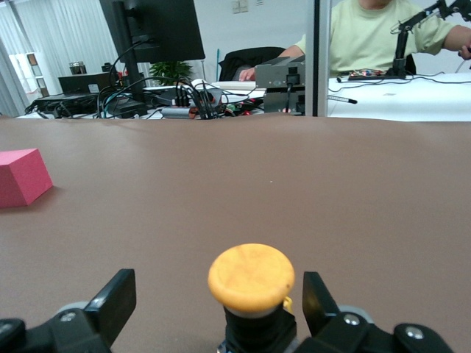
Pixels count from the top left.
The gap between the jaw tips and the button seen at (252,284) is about 2.1 inches.
